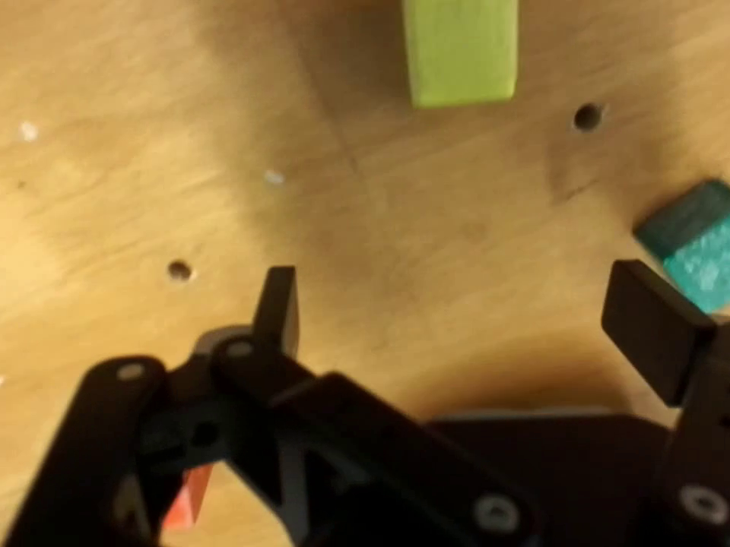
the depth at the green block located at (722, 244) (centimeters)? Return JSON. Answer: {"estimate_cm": 17.3}
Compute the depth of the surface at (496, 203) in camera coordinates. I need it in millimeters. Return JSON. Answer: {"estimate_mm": 194}
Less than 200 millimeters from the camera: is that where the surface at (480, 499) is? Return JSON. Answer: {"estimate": true}
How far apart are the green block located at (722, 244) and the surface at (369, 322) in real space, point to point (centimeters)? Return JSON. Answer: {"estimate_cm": 12.1}
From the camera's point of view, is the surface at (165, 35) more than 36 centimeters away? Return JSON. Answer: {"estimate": false}
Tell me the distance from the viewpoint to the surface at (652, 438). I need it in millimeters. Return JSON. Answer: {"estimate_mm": 87}
